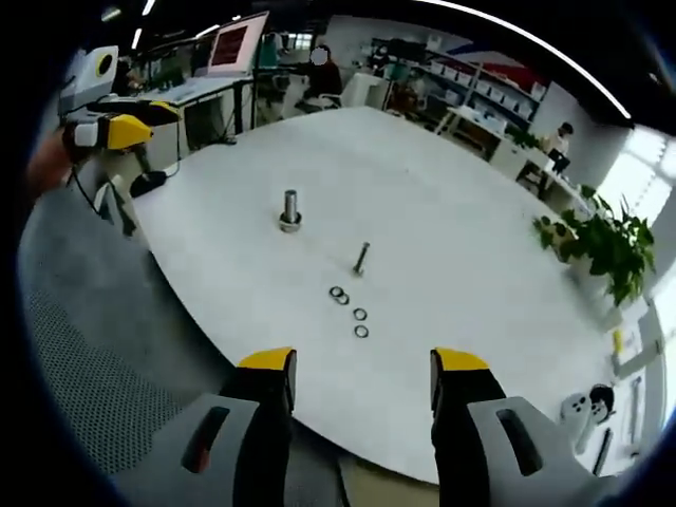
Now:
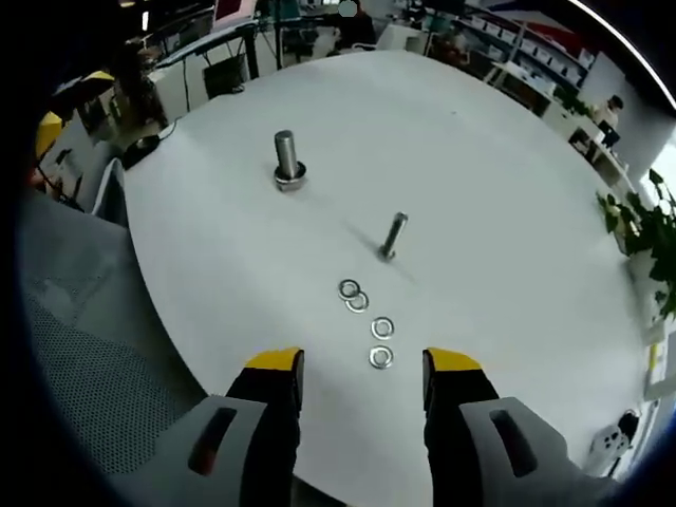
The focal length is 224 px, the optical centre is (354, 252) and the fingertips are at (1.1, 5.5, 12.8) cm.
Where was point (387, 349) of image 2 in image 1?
[364, 327]
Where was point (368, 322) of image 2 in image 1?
[349, 311]
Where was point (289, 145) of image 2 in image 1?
[293, 200]
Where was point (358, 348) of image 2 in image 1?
[345, 327]
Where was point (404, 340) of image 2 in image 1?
[377, 325]
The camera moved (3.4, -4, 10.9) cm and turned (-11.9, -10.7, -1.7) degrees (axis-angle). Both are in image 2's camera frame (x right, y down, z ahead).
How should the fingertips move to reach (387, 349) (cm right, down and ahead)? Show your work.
In image 1: (364, 327)
Lens distortion: small
With the camera's turn undone = (364, 327) rotated by (11.9, 10.7, 1.7) degrees = (404, 280)
Shift in y = 280 - 349 = -69 px
Pixels from centre = 280 - 252 = 28 px
Depth = (focal length * move down - pixels from centre * move ahead) / shift = (224 * (-4) - 28 * 10.9) / (-69) = (-896 - 305.2) / (-69) = -1201.2 / (-69) = 17.4 cm
Right of the camera: about 2.8 cm
Down from the camera: about 8.1 cm
From the fingertips = (right, down, depth) - fingertips = (2.8, 8.1, 17.4) - (1.1, 5.5, 12.8) = (1.7, 2.6, 4.6) cm
Between the fingers? no
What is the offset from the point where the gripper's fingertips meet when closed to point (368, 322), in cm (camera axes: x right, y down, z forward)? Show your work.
In image 1: (349, 311)
Lens distortion: small
With the camera's turn undone = (349, 311) rotated by (11.9, 10.7, 1.7) degrees = (390, 264)
Shift in y = 264 - 322 = -58 px
Pixels from centre = 264 - 252 = 12 px
Depth = (focal length * move down - pixels from centre * move ahead) / shift = (224 * (-4) - 12 * 10.9) / (-58) = (-896 - 130.8) / (-58) = -1026.8 / (-58) = 17.7 cm
Right of the camera = (x - centre x) * depth / focal length = (368 - 354) * 17.7 / 224 = 1.1 cm
Down from the camera = (y - centre y) * depth / focal length = (322 - 252) * 17.7 / 224 = 5.5 cm
From the fingertips = (right, down, depth) - fingertips = (1.1, 5.5, 17.7) - (1.1, 5.5, 12.8) = (0.0, 0.0, 4.9) cm
Between the fingers? no
